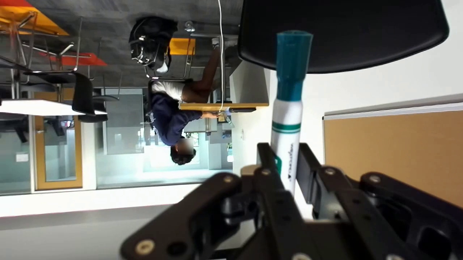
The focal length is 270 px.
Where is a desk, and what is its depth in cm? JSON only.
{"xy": [231, 105], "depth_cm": 226.4}
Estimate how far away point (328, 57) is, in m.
0.664
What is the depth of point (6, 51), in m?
2.532
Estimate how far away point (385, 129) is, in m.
0.928
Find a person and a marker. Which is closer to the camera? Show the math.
Person: at (166, 118), depth ≈ 261.4 cm
Marker: at (287, 118), depth ≈ 14.7 cm
Compare the depths: 14.7 < 261.4
Answer: marker
